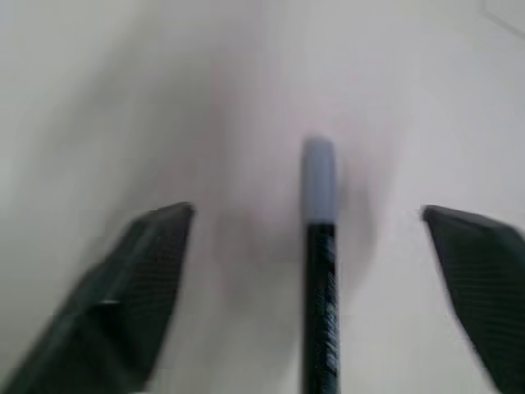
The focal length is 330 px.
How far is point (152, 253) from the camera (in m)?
0.068
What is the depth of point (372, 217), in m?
0.124
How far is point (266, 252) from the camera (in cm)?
11.2
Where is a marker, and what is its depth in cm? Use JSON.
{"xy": [319, 280], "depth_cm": 10.1}
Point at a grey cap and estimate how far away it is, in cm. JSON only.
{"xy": [317, 179], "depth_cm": 12.0}
